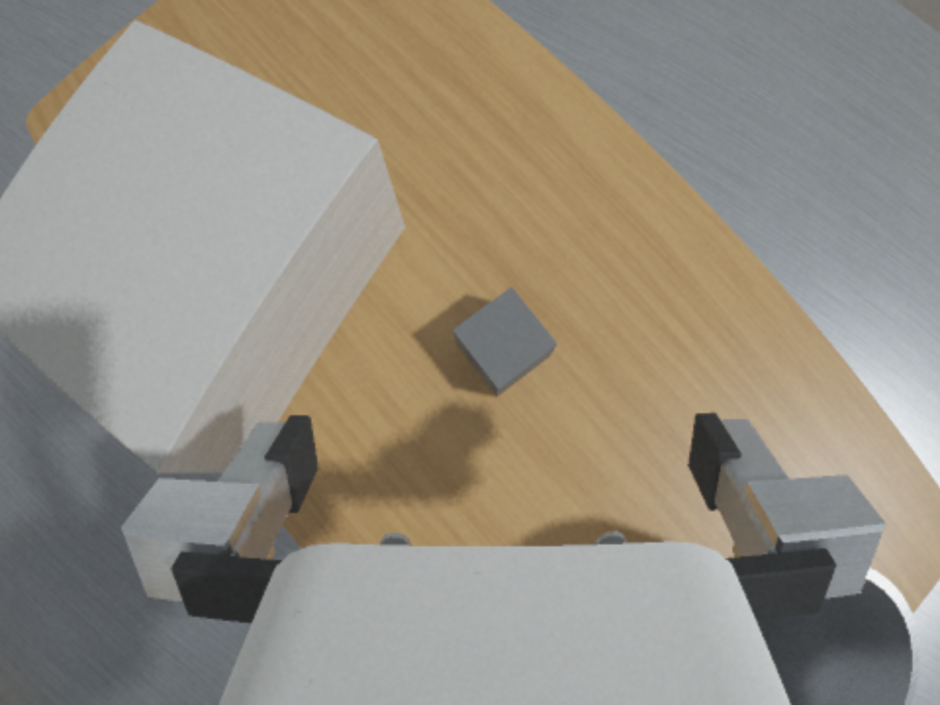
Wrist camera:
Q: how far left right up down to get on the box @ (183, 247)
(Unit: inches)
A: Left 3.9 inches, up 1.6 inches
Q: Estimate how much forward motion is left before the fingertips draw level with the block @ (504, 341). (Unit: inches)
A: Around 3.1 inches
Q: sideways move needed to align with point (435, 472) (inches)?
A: Left 1.0 inches
